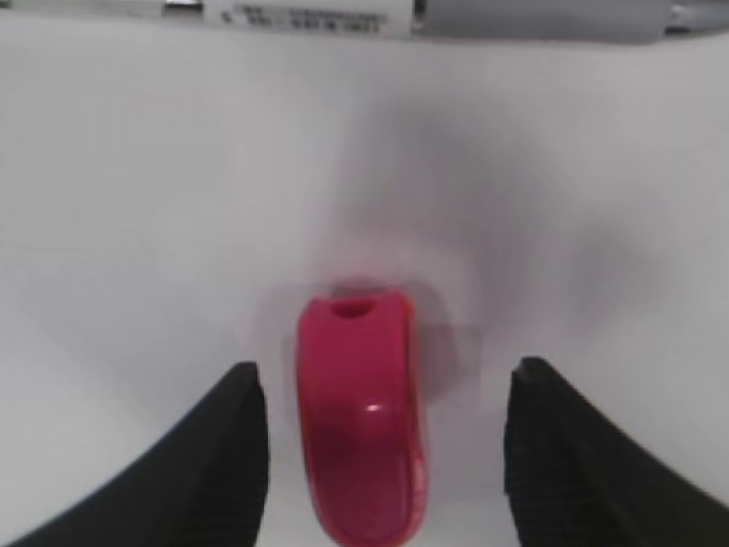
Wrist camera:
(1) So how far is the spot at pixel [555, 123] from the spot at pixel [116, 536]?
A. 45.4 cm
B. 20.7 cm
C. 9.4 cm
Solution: C
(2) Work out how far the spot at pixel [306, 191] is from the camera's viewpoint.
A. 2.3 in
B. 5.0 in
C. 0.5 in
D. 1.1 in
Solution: B
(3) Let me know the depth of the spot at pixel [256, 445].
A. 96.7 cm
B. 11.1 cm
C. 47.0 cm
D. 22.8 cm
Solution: B
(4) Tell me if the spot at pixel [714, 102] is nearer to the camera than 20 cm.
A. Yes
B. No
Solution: A
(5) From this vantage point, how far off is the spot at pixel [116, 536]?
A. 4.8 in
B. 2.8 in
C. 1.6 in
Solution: B
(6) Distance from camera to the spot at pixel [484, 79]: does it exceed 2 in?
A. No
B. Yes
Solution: B
